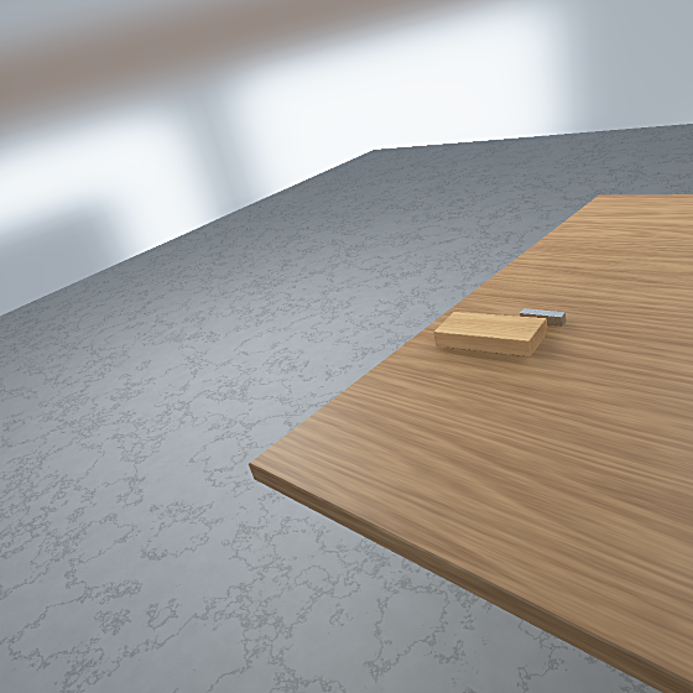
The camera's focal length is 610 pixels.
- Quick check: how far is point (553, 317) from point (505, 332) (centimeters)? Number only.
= 9.0
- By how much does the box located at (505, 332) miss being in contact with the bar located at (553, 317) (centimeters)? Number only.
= 2.6
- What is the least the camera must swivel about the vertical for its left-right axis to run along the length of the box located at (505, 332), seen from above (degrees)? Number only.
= 36
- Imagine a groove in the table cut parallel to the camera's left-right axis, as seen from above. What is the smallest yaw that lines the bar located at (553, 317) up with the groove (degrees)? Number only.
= 39
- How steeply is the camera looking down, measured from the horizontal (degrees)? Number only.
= 26
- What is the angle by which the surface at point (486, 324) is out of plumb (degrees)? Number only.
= 90
